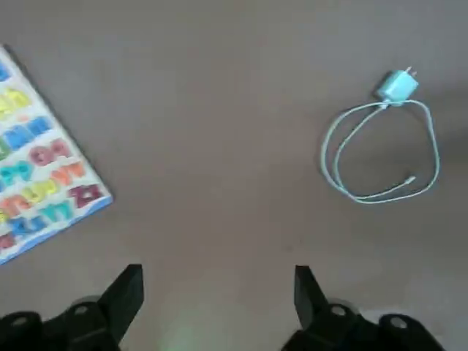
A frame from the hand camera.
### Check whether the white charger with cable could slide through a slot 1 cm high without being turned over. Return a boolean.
false

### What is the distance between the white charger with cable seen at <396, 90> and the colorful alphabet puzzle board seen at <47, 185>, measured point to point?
61 cm

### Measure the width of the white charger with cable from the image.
21 cm

